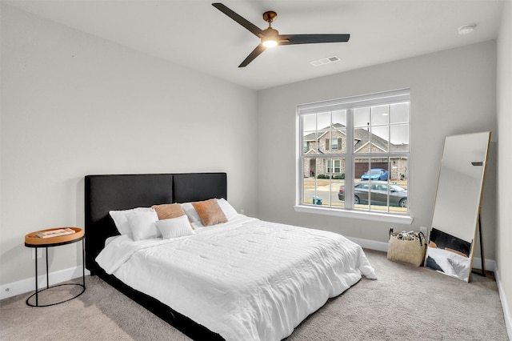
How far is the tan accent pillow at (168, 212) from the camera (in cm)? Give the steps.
Edges: (156, 212), (183, 209)
Real size ≈ 32.6 cm
Size in pixels = √((183 − 156)² + (212 − 209)²) = 27 px
Focal length ≈ 280 px
Depth = focal length × real size / size in pixels = 280 × 32.6 / 27 = 338.1 cm
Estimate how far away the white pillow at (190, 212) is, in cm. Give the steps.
Edges: (185, 202), (196, 222)
Real size ≈ 29.4 cm
Size in pixels = √((196 − 185)² + (222 − 202)²) = 23 px
Depth = focal length × real size / size in pixels = 280 × 29.4 / 23 = 357.9 cm
